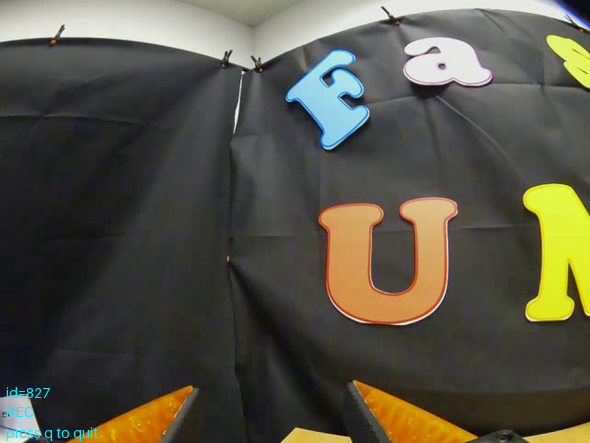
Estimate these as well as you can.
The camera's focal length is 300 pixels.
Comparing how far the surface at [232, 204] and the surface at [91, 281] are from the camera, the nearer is the surface at [91, 281].
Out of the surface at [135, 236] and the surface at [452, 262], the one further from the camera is the surface at [135, 236].
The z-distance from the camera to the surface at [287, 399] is 62.4 cm.
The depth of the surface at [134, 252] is 64.6 cm.
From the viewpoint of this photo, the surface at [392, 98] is 63.7 cm away.
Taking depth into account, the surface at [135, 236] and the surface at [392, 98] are 74.3 cm apart.
